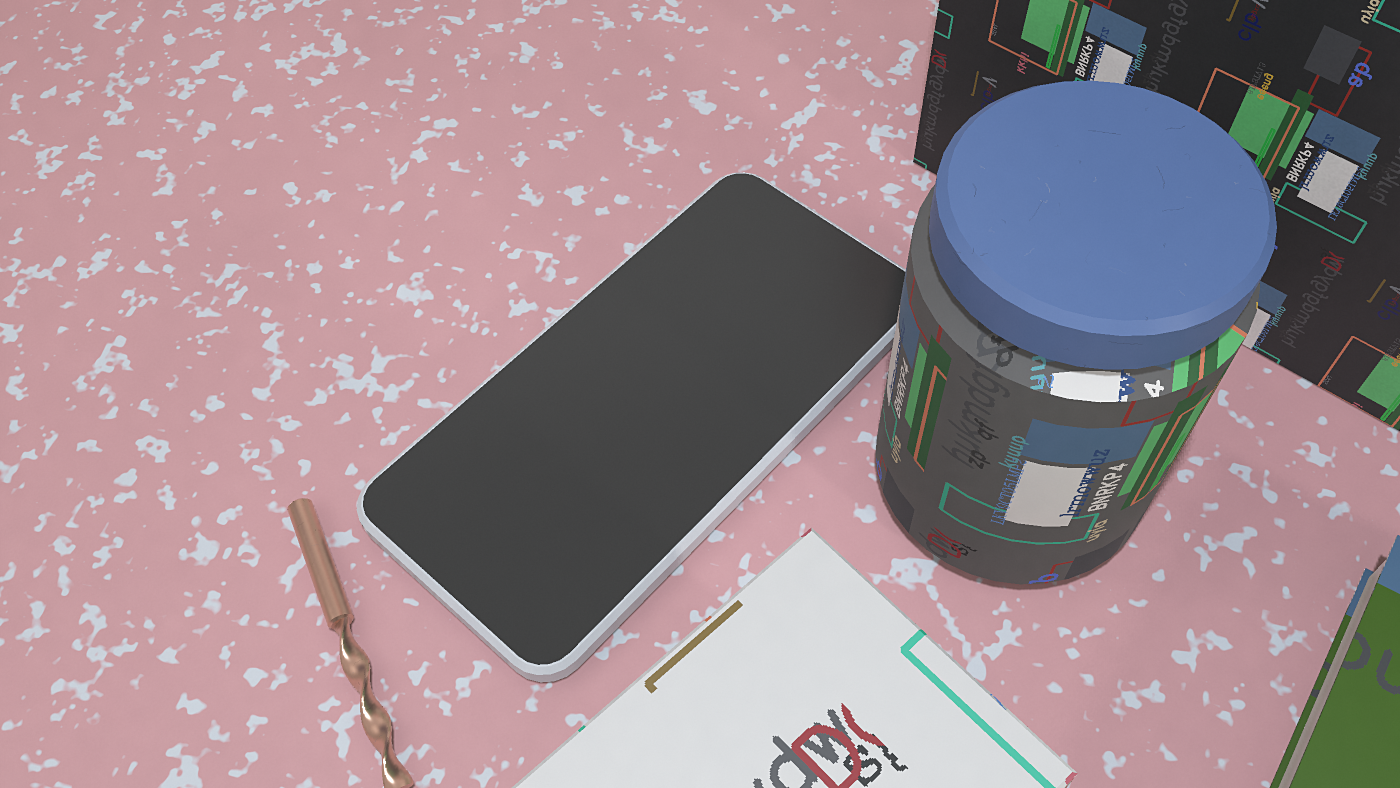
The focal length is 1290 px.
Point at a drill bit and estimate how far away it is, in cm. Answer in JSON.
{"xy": [348, 645], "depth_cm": 31.4}
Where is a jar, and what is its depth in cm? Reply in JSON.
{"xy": [1065, 323], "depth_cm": 23.4}
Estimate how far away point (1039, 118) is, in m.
0.259
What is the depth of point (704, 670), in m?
0.236
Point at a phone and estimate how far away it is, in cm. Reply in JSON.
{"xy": [635, 423], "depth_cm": 34.2}
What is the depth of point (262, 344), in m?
0.370
